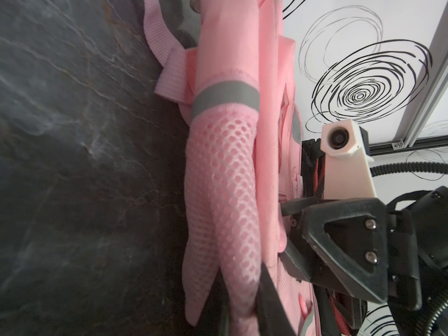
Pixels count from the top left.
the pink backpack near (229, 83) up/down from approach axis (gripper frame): 7 centimetres up
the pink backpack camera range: 8 centimetres
